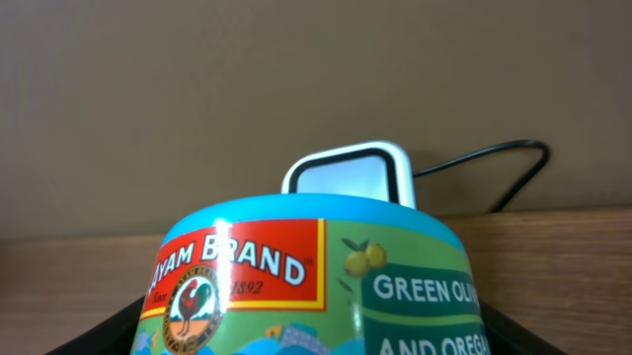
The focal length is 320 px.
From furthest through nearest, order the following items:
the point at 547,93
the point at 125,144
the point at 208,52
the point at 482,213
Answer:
the point at 125,144 > the point at 482,213 > the point at 208,52 > the point at 547,93

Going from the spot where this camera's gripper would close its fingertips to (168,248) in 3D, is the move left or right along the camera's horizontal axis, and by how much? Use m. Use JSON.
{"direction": "left", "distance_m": 0.026}

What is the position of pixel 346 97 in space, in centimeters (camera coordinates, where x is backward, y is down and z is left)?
(-22.9, -5.7, -2.4)

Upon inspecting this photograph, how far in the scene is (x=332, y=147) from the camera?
0.857 feet

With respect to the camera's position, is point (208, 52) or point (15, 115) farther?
point (15, 115)

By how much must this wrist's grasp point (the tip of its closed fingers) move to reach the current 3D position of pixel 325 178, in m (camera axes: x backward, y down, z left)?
(-0.122, -0.033, -0.009)

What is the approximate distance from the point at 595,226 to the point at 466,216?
0.260ft

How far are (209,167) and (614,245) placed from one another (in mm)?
316

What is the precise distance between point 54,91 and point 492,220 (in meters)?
0.399

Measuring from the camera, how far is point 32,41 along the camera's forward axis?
26.5 cm

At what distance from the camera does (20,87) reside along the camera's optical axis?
305mm

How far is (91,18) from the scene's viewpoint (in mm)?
237

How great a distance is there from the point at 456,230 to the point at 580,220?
7.9 centimetres

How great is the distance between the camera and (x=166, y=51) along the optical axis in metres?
0.240

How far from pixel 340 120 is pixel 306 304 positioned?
0.683ft

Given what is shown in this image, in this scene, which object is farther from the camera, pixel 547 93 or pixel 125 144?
pixel 125 144

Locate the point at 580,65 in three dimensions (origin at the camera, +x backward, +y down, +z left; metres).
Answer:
(-0.179, -0.063, -0.151)

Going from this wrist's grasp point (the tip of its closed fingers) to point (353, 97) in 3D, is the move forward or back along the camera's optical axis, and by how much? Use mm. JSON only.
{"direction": "forward", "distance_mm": 133}

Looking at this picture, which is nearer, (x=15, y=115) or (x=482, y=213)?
(x=482, y=213)

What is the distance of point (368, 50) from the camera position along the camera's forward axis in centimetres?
20.3

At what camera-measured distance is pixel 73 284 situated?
0.387 meters

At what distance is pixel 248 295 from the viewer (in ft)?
0.151

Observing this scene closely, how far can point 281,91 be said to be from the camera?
0.239 metres

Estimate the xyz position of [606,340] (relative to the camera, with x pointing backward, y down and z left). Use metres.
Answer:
(-0.167, 0.086, -0.154)

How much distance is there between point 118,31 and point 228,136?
4.42 inches

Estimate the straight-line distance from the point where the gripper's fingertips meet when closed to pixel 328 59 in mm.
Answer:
164

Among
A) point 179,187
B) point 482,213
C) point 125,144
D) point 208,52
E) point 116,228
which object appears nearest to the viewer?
point 208,52
